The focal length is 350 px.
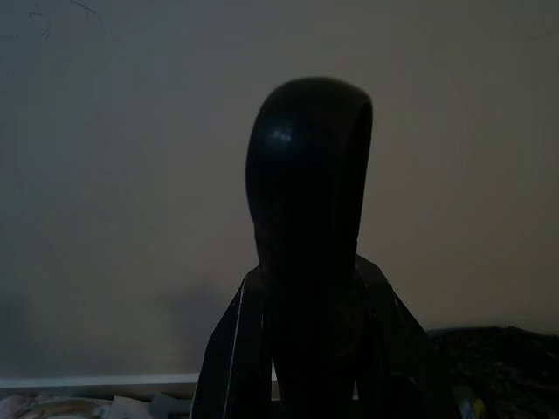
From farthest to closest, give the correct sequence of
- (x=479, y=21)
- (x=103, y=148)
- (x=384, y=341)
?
1. (x=103, y=148)
2. (x=479, y=21)
3. (x=384, y=341)

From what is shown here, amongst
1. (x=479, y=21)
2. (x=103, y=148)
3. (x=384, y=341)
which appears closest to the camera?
(x=384, y=341)

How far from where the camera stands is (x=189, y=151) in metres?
0.378

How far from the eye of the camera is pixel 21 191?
1.386 feet

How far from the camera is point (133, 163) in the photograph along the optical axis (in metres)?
0.392

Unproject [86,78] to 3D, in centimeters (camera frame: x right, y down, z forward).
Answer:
(-18.2, -11.8, 33.2)

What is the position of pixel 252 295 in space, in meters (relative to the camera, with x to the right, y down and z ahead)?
(-0.006, 0.020, 0.078)

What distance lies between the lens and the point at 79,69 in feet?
1.074

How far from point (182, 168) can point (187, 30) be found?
0.472 feet

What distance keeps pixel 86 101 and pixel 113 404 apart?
0.655m

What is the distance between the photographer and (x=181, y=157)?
38.4 centimetres

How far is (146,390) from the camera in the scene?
740mm

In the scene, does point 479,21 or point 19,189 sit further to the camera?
point 19,189

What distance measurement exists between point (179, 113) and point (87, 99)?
9.0 centimetres

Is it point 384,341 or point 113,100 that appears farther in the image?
point 113,100

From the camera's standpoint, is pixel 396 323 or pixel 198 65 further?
pixel 198 65

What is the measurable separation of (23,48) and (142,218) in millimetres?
210

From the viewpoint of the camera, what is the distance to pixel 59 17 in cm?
30.1

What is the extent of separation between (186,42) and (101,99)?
10.8cm

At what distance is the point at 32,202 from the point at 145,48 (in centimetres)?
25.9

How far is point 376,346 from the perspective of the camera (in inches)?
2.67

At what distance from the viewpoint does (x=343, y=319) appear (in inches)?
2.66

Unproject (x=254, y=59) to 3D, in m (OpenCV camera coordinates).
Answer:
(-0.022, -0.129, 0.314)
